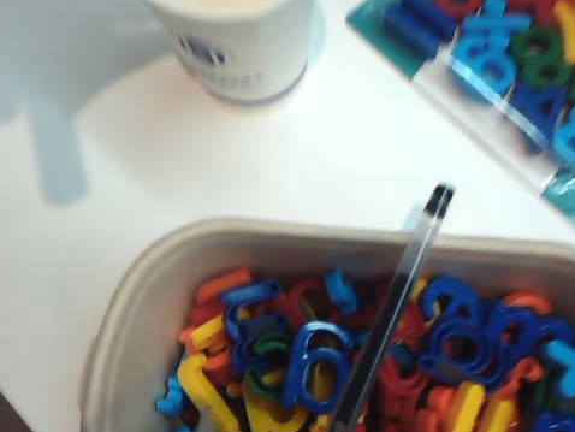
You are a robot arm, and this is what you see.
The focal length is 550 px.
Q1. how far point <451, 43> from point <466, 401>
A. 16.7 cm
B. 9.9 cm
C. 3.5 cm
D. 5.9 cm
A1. A

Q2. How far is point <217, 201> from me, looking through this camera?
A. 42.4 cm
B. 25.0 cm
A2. B

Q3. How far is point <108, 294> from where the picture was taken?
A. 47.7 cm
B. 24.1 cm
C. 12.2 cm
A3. B

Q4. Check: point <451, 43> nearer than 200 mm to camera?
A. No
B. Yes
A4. A

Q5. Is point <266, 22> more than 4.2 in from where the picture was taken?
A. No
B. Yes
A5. B

